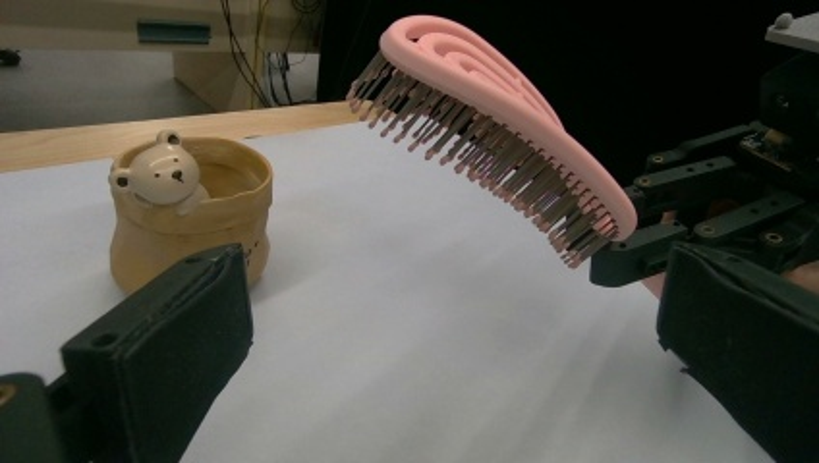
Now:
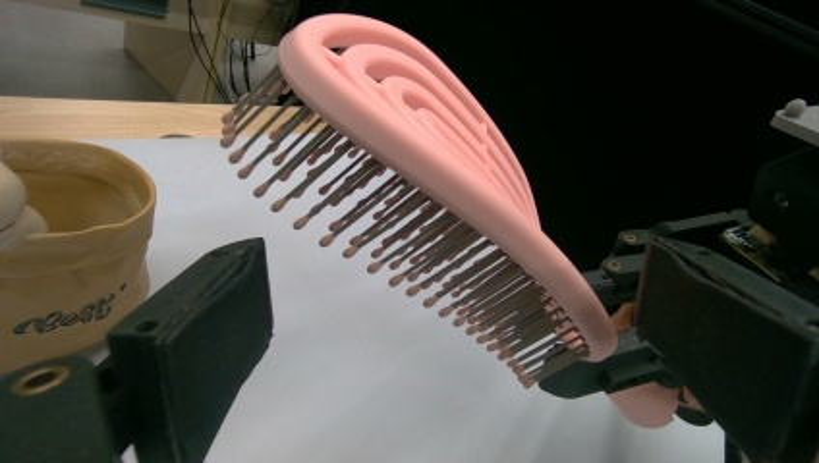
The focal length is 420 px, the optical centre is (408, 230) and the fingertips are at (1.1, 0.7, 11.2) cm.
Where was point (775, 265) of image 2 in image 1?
[787, 159]
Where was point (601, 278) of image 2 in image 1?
[633, 192]
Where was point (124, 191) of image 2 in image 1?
[244, 173]
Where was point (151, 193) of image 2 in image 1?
[268, 170]
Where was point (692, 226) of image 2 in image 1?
[713, 140]
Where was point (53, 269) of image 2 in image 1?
[215, 227]
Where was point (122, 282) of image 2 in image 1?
[255, 240]
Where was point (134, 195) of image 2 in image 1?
[253, 174]
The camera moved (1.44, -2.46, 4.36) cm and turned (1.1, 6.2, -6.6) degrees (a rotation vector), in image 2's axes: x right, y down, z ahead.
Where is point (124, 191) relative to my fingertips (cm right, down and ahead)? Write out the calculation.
Same point in image 1: (244, 173)
Lens distortion: small
Corrected for the turn = (244, 173) rotated by (-1.1, -6.2, 6.6) degrees = (197, 157)
Parallax in x = 197 − 124 = 73 px
Pixels from centre = 197 − 408 = -211 px
Depth = (focal length × move right − pixels from centre × move ahead) / parallax = (420 × 1.44 − (-211) × 4.36) / 73 = (604.8 − (-919.96)) / 73 = 1524.76 / 73 = 20.9 cm
Right of the camera ≈ -14.3 cm
Down from the camera ≈ -2.0 cm
Offset = (right, down, depth) − fingertips = (-14.3, -2.0, 20.9) − (1.1, 0.7, 11.2) = (-15.4, -2.7, 9.7) cm
Between the fingers? no
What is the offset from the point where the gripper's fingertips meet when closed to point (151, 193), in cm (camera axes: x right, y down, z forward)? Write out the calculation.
Same point in image 1: (268, 170)
Lens distortion: small
Corrected for the turn = (268, 170) rotated by (-1.1, -6.2, 6.6) degrees = (224, 157)
Parallax in x = 224 − 151 = 73 px
Pixels from centre = 224 − 408 = -184 px
Depth = (focal length × move right − pixels from centre × move ahead) / parallax = (420 × 1.44 − (-184) × 4.36) / 73 = (604.8 − (-802.24)) / 73 = 1407.04 / 73 = 19.3 cm
Right of the camera = (x − centre x) × depth / focal length = (151 − 408) × 19.3 / 420 = -11.8 cm
Down from the camera = (y − centre y) × depth / focal length = (193 − 230) × 19.3 / 420 = -1.7 cm
Offset = (right, down, depth) − fingertips = (-11.8, -1.7, 19.3) − (1.1, 0.7, 11.2) = (-12.9, -2.4, 8.1) cm
Between the fingers? no
